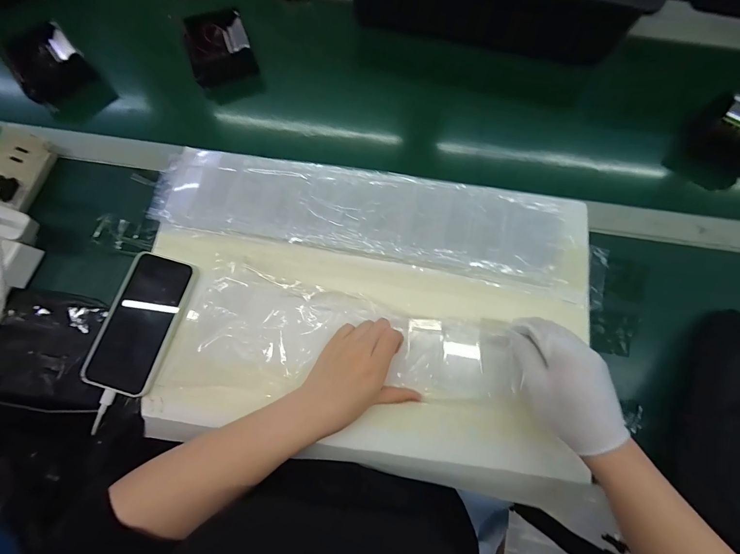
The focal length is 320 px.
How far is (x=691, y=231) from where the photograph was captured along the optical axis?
42.0cm

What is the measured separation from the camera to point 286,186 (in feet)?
1.30

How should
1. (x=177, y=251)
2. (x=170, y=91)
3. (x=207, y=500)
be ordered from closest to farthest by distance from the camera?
1. (x=207, y=500)
2. (x=177, y=251)
3. (x=170, y=91)

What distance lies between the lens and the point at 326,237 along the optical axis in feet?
1.27

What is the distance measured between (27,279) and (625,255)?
28.60 inches

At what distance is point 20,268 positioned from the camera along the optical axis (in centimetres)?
37.8

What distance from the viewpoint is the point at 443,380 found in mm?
366

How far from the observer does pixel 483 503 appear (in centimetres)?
43.9

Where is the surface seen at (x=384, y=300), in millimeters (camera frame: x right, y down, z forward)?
(22, 36, 488)

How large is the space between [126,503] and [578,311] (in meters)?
0.50

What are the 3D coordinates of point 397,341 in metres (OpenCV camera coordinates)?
(0.029, 0.068, 0.342)

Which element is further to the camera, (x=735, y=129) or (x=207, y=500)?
(x=735, y=129)

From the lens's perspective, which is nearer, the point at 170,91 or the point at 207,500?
the point at 207,500

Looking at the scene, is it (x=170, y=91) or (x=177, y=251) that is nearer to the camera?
(x=177, y=251)

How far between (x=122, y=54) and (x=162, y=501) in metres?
0.74

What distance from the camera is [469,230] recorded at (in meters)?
0.39

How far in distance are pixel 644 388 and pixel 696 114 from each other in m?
0.38

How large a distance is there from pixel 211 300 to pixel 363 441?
0.23 meters

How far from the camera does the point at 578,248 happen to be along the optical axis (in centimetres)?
39.5

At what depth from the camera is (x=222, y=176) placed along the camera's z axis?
0.40m

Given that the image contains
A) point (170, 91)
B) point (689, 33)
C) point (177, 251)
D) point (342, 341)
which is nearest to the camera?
point (342, 341)

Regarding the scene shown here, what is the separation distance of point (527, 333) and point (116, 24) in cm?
82.8

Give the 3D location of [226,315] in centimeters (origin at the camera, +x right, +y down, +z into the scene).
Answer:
(-16.2, 4.4, 36.5)
